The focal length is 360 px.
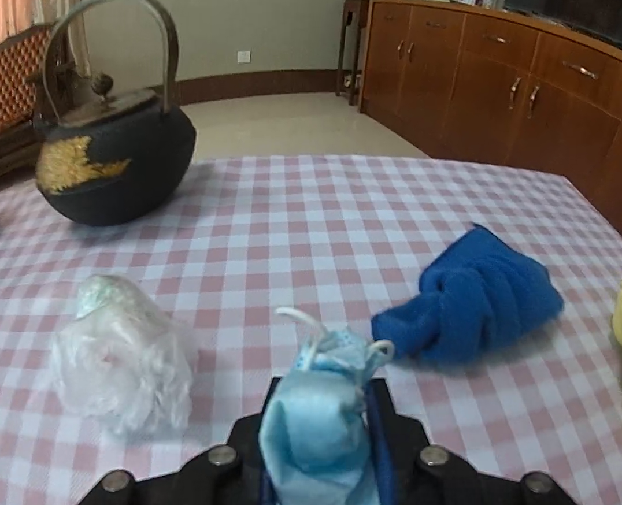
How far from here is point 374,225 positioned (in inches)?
10.73

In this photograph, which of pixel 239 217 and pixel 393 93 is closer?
pixel 239 217

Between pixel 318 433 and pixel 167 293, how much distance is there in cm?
16.3

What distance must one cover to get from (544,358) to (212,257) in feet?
0.741

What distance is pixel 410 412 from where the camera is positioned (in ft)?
0.494

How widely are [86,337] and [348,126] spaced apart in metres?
1.895

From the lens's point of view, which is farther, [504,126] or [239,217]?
[504,126]

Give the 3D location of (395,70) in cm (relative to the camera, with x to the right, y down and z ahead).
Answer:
(42.6, -97.1, 164.8)

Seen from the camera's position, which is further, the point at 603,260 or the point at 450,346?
the point at 603,260

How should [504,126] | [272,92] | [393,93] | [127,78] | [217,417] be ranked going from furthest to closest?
[272,92], [127,78], [393,93], [504,126], [217,417]

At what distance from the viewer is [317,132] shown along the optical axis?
174.3 cm

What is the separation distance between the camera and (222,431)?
0.464 feet

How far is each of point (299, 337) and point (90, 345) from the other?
0.108 meters

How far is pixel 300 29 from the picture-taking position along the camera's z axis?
2092mm

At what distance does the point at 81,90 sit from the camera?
179.2 centimetres

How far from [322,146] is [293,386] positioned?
159.3cm

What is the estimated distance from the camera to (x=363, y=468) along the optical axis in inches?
3.01

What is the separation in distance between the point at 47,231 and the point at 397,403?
1.060 feet

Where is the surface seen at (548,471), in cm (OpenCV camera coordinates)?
(11.7, 10.3, 11.9)

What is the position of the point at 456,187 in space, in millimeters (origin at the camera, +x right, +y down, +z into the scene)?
(147, -70, 337)

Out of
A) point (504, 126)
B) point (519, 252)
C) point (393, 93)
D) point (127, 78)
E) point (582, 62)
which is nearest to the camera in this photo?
point (519, 252)

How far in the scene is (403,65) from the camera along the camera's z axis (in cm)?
157.7

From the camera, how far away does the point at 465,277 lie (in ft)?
0.520
